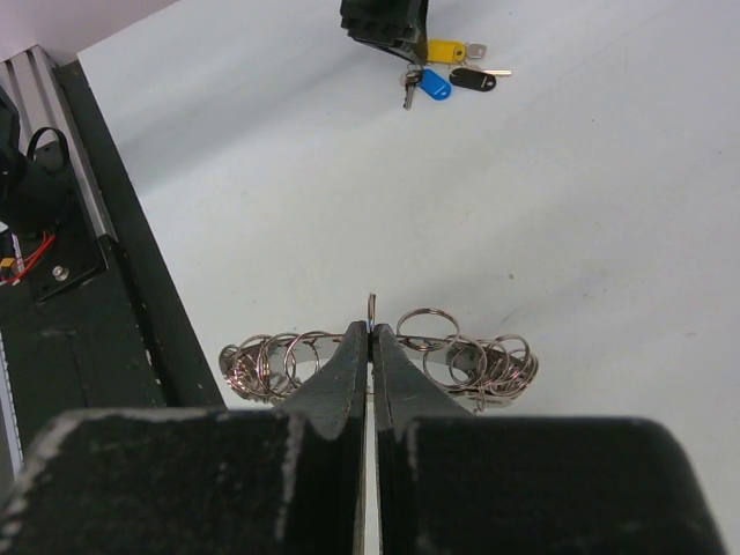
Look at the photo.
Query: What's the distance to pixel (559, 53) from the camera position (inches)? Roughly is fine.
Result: Roughly 18 in from the viewpoint.
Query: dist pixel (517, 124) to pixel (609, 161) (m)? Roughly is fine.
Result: It comes to 0.09 m.
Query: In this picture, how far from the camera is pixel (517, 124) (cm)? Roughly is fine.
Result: It's about 43 cm away.
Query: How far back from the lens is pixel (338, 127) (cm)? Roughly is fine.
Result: Looks like 47 cm.
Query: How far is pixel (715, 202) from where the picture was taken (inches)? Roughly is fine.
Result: Pixel (715, 202) sits about 14 in away.
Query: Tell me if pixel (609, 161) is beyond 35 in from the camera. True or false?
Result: False
